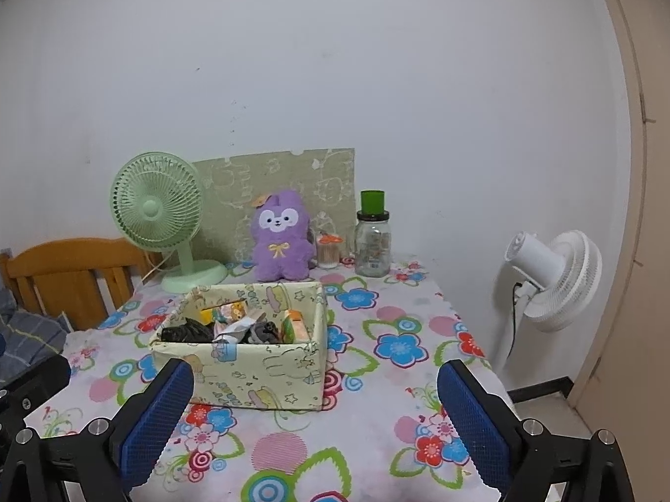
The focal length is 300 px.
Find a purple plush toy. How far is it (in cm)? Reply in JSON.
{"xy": [279, 237], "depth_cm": 66.7}
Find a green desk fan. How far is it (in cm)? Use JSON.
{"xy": [159, 214], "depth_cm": 53.9}
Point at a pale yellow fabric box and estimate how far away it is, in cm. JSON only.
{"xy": [263, 373], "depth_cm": 30.5}
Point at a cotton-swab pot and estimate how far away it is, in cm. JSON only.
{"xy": [330, 251], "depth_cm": 71.7}
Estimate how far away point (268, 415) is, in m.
0.329
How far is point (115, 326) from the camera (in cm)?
52.1
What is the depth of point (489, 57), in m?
0.558
